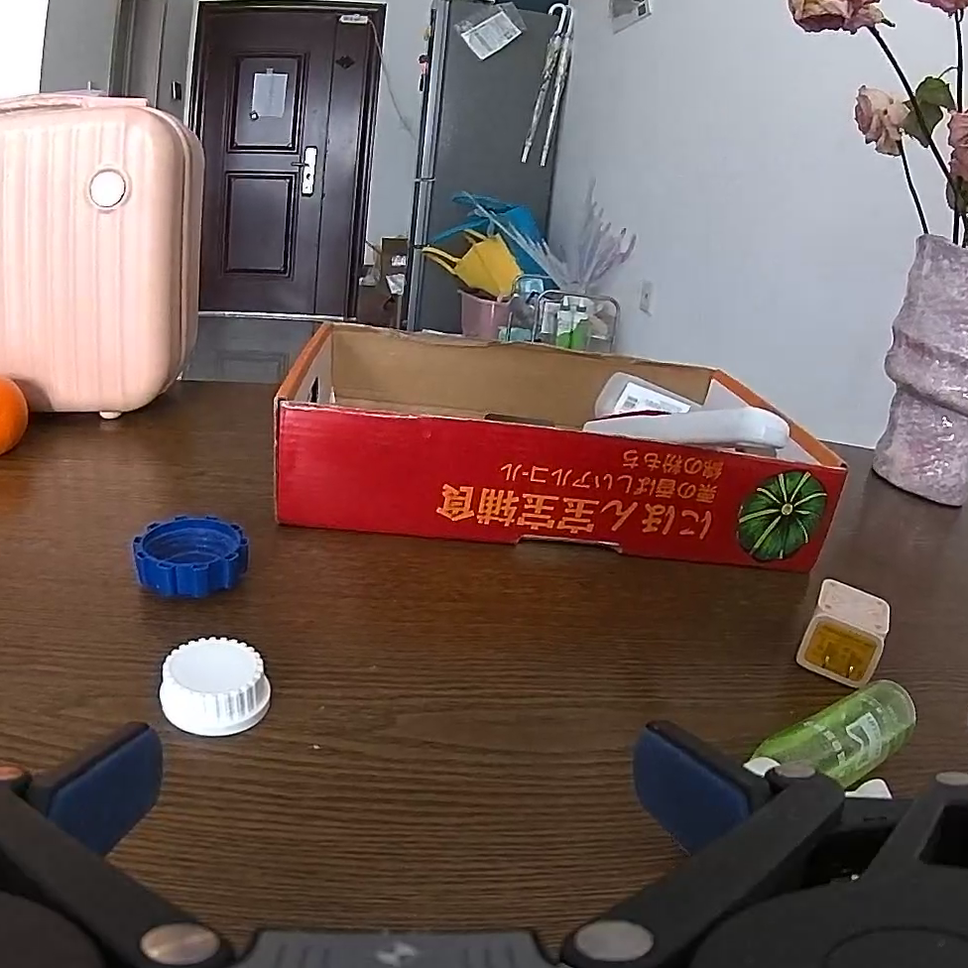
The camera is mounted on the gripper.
which direction does the red box at <553, 501> need to be dragged to reach the blue cap at <188, 557>, right or left?
Left.
Please say whether the white cap at <216, 686> appears left or right of the red box at <553, 501> in the photo.
Left.
can you tell me if the white cap at <216, 686> is down or up from the red box at <553, 501> in the picture?
Down.
Relative to the camera, is the white cap at <216, 686> closer or farther than the red box at <553, 501>?
Closer.
